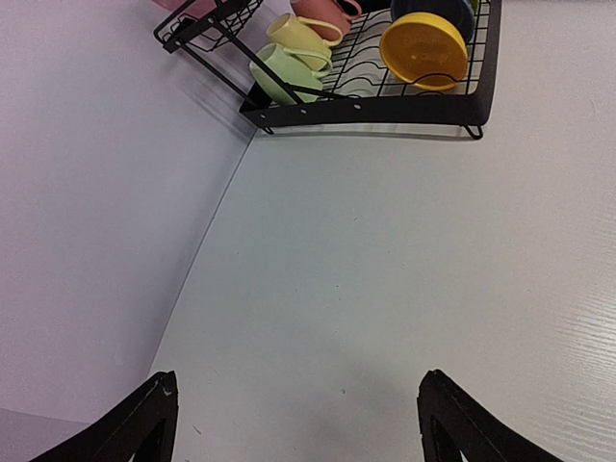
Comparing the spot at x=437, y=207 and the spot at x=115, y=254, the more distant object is the spot at x=115, y=254.
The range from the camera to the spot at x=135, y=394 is 75 mm.
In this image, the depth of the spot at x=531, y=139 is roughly 286 mm.
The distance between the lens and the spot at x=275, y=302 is 422 mm.
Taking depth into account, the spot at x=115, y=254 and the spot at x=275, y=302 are 298 mm apart.
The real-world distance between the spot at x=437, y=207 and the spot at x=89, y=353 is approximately 604 mm.
